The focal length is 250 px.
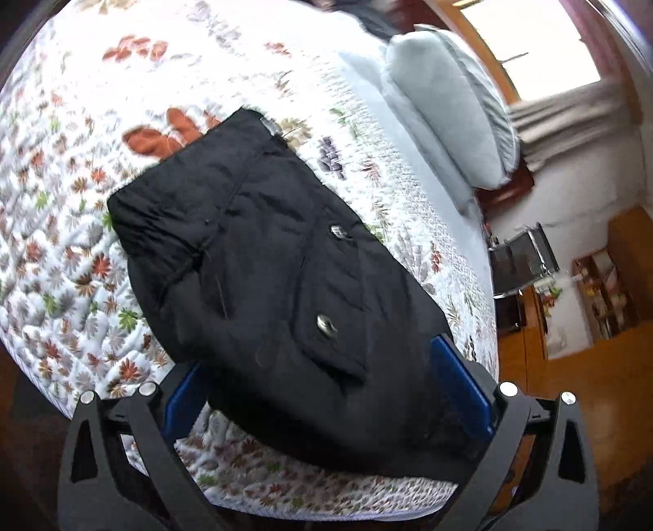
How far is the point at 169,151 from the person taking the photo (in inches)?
6.28

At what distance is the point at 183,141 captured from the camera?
171 millimetres

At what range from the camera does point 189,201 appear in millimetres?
132

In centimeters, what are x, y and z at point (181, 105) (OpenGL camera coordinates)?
(-13.9, 16.0, -17.0)

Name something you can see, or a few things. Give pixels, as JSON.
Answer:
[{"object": "black pants", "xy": [265, 266]}, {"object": "flowered bedspread", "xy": [61, 266]}]

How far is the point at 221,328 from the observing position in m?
0.111

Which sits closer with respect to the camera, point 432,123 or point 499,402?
point 499,402

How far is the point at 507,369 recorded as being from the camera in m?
1.661

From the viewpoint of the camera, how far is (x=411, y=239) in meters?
0.536

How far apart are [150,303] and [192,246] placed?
42 mm

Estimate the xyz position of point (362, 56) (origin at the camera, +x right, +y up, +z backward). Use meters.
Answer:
(0.120, 0.772, -0.652)

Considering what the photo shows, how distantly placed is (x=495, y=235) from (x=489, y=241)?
49.0 cm

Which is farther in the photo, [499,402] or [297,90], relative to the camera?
[297,90]

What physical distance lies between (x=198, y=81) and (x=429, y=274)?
22.23 inches

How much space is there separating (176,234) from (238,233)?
0.037m

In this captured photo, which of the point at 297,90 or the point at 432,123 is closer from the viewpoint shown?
the point at 297,90

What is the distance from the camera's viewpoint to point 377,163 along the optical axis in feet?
1.703

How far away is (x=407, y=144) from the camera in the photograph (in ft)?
2.602
